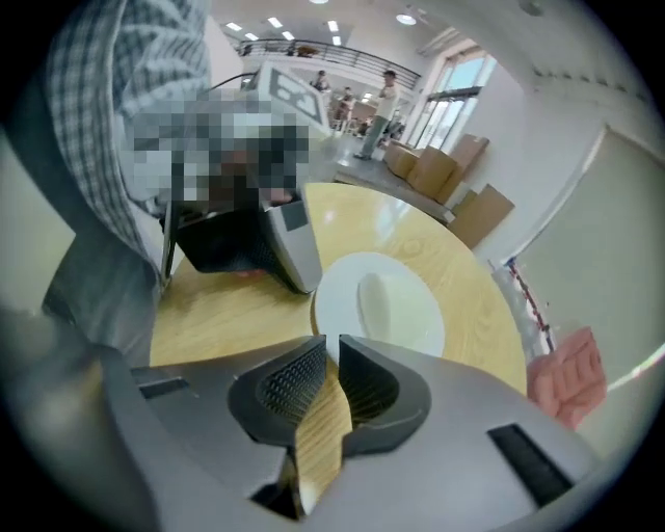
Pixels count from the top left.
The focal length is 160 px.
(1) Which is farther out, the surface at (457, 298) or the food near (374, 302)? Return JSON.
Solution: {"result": "surface at (457, 298)"}
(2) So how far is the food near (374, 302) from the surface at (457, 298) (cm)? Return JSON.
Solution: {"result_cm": 16.1}
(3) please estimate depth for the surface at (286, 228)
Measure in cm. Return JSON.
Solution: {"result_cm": 11.6}
